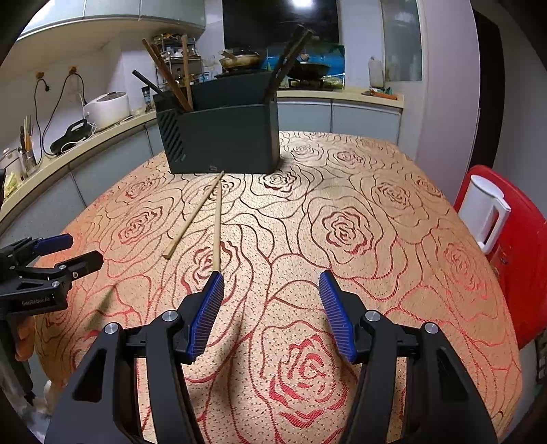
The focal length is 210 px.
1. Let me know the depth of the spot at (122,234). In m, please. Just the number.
0.229
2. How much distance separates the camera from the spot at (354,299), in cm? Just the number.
9.0
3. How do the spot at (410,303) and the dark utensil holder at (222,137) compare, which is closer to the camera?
spot at (410,303)
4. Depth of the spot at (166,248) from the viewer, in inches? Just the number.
8.1
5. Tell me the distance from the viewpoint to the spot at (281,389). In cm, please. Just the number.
10.0
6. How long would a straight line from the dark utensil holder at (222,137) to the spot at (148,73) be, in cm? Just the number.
139.9
